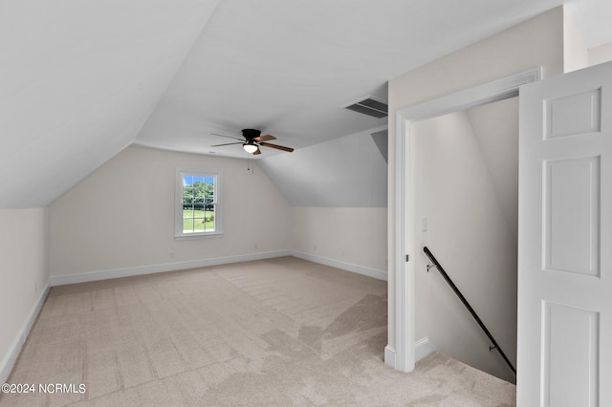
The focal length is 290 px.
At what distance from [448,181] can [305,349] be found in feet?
7.21

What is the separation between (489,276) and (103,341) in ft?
14.2

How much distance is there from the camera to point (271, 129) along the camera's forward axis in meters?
4.34

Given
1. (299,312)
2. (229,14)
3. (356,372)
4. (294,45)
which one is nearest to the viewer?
(229,14)

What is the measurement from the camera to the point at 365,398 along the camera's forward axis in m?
2.12

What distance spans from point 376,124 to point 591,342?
3.24 m

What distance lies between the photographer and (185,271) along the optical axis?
6.11 metres

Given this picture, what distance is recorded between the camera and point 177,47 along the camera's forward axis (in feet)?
5.98

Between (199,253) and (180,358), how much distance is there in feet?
13.5

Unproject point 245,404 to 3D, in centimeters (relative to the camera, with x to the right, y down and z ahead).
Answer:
(-43, 142, 207)

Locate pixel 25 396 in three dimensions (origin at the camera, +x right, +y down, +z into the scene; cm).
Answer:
(-207, 142, 216)

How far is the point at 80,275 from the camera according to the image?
5.25 meters

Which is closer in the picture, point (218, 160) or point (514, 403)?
point (514, 403)

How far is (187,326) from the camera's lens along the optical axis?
134 inches

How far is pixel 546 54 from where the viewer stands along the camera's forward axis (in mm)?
1735

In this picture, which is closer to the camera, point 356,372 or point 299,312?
point 356,372

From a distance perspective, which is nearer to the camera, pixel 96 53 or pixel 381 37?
pixel 96 53

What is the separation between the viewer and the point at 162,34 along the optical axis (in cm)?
149

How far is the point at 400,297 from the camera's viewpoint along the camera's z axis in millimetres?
2510

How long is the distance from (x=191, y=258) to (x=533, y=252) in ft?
20.4

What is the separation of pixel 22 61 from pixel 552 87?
2.38 m

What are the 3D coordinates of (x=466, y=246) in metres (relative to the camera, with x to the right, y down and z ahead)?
(1.76, 0.48, 3.22)

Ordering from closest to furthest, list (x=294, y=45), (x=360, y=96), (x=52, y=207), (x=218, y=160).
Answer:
(x=294, y=45) → (x=360, y=96) → (x=52, y=207) → (x=218, y=160)
